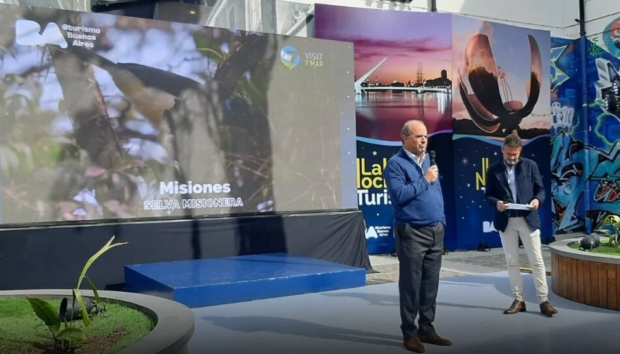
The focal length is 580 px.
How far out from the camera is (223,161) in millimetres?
7211

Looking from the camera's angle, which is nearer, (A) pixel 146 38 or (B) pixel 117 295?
(B) pixel 117 295

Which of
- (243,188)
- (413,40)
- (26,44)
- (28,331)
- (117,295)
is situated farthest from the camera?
(413,40)

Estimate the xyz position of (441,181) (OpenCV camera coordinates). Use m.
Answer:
(2.41, 0.08, 10.55)

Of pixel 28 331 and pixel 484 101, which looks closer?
pixel 28 331

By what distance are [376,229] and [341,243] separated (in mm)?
2355

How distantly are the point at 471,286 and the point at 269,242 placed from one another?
2.62m

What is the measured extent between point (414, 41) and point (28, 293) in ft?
26.3

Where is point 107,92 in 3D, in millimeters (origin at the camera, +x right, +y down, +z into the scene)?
(-2298, -964, 6559)

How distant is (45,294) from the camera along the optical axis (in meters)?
4.09

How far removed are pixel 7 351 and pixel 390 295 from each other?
3.56 meters

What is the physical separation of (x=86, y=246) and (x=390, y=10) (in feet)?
22.0

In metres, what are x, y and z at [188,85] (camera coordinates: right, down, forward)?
(-1.49, -1.12, 7.05)

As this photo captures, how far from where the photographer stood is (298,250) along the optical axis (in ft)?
24.8

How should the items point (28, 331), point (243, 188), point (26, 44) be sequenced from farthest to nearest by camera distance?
point (243, 188) → point (26, 44) → point (28, 331)

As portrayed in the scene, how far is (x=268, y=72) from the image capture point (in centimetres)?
759

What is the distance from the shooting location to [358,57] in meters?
10.0

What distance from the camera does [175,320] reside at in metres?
3.08

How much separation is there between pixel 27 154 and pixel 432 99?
6873 millimetres

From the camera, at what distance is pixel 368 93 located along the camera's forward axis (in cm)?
1010

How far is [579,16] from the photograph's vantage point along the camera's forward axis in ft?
43.4

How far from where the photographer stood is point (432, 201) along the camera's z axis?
12.1 feet
